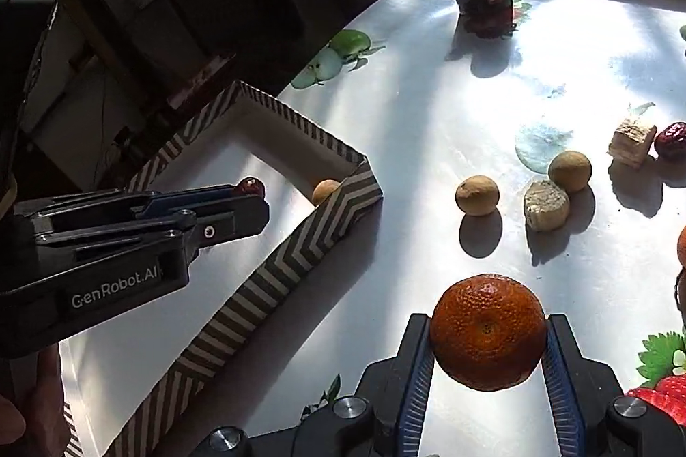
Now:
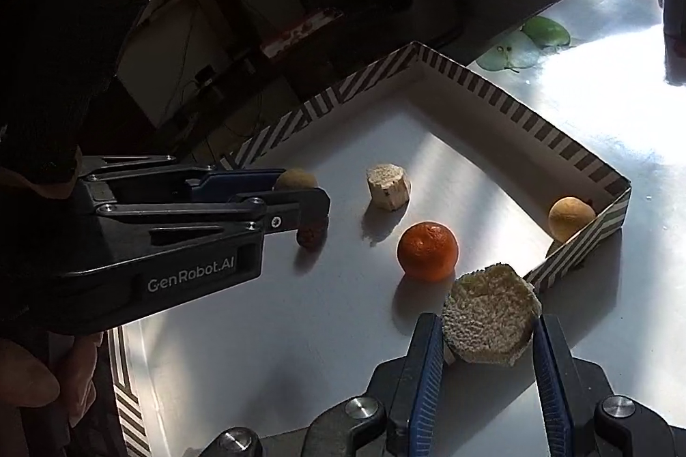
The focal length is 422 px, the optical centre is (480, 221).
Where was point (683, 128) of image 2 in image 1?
[452, 96]
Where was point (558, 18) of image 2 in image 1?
[361, 26]
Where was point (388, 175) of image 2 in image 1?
hidden
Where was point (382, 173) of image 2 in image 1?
hidden
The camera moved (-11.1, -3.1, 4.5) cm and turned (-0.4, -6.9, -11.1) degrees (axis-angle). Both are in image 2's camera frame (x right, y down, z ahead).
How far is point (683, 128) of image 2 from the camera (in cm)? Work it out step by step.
Match in image 1: (452, 96)
Lens distortion: too large to triangulate
Estimated depth: about 27.5 cm
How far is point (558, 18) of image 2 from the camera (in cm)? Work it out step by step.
Match in image 1: (361, 26)
Lens distortion: too large to triangulate
Estimated depth: about 36.8 cm
